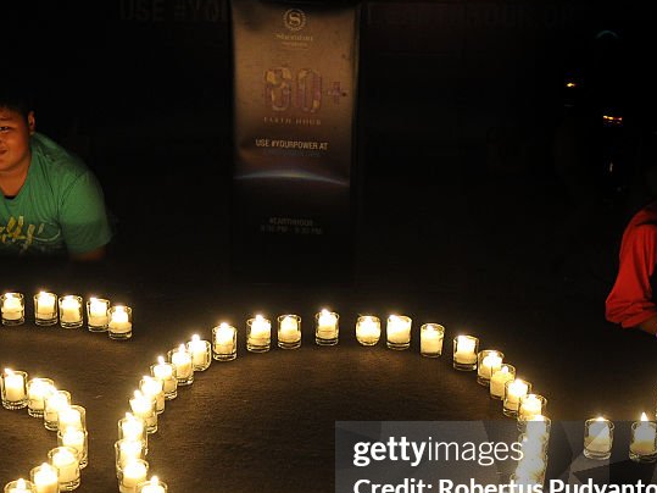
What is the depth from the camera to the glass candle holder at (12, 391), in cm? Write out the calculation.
Opposite edges: (13, 369), (12, 410)
Actual size across the view ≈ 17.8 cm
Size in the image = √((13 - 12)² + (410 - 369)²) = 41 px
Focal length ≈ 1200 px
Distance from the camera = focal length × actual size / size in the image = 1200 × 17.8 / 41 = 521.0 cm
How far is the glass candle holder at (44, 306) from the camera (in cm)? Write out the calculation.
Opposite edges: (45, 290), (45, 326)
Actual size across the view ≈ 18.4 cm
Size in the image = 326 - 290 = 36 px
Distance from the camera = focal length × actual size / size in the image = 1200 × 18.4 / 36 = 613.3 cm
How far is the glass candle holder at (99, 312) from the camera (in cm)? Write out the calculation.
Opposite edges: (97, 296), (97, 332)
Actual size across the view ≈ 17.9 cm
Size in the image = 332 - 296 = 36 px
Distance from the camera = focal length × actual size / size in the image = 1200 × 17.9 / 36 = 596.7 cm
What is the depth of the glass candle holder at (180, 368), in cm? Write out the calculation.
Opposite edges: (177, 346), (189, 385)
Actual size across the view ≈ 18.2 cm
Size in the image = √((189 - 177)² + (385 - 346)²) = 41 px
Distance from the camera = focal length × actual size / size in the image = 1200 × 18.2 / 41 = 532.7 cm
